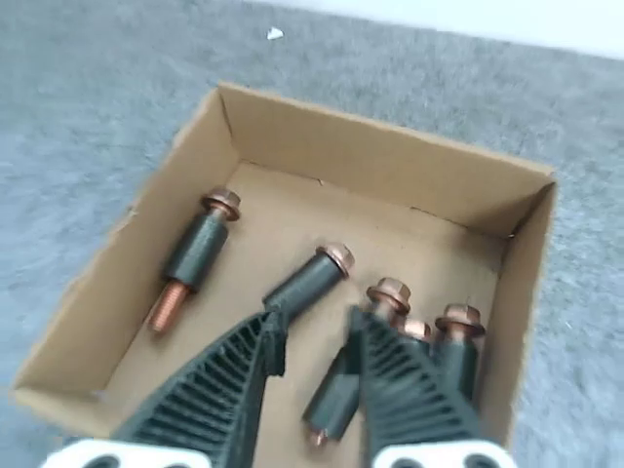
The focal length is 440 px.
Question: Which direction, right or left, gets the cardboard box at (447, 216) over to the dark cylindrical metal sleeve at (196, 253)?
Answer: left

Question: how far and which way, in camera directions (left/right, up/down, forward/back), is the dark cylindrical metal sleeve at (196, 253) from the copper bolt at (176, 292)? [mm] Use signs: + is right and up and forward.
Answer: 7, 17, 4

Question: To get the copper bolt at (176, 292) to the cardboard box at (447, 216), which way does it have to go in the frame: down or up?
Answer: up

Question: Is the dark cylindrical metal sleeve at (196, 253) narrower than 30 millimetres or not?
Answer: Yes

